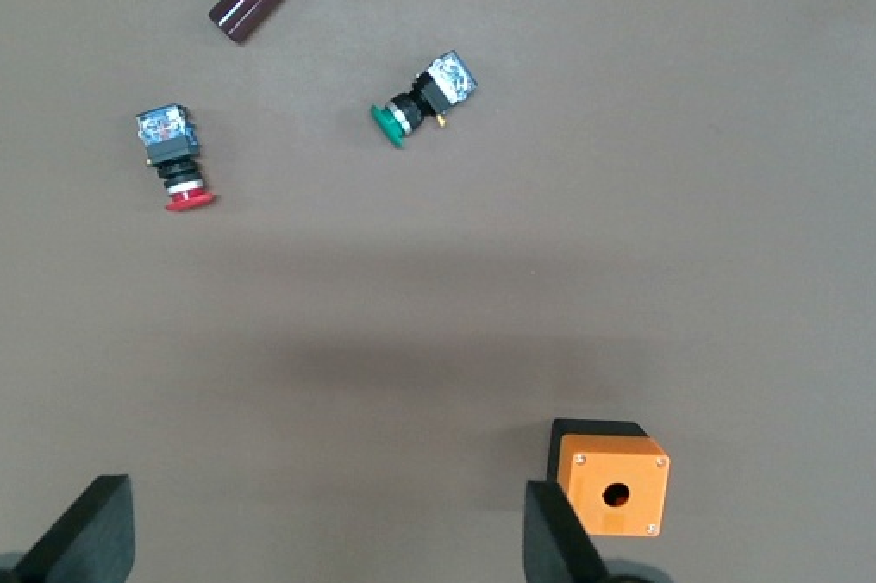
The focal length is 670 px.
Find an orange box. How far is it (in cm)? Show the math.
Location: (609, 468)
Opposite edges: (605, 533), (613, 423)
Span in pixels = √((613 − 605)² + (533 − 423)²) = 110 px
Real span ≈ 8.9 cm
Depth = focal length × real span ÷ span in pixels = 670 × 8.9 ÷ 110 = 54.2 cm
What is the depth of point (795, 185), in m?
0.543
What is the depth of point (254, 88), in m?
0.530
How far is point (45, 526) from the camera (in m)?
0.598
